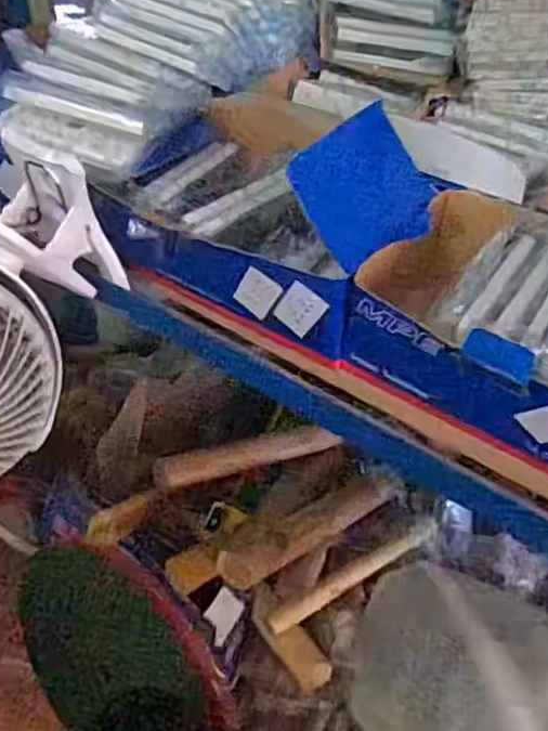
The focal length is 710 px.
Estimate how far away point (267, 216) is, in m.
0.51
